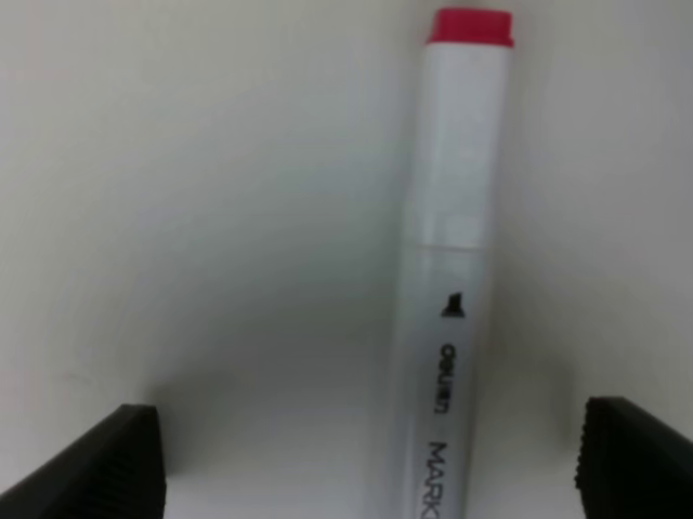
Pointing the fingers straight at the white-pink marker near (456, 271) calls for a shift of 0.5 in to the right and 1.4 in up.
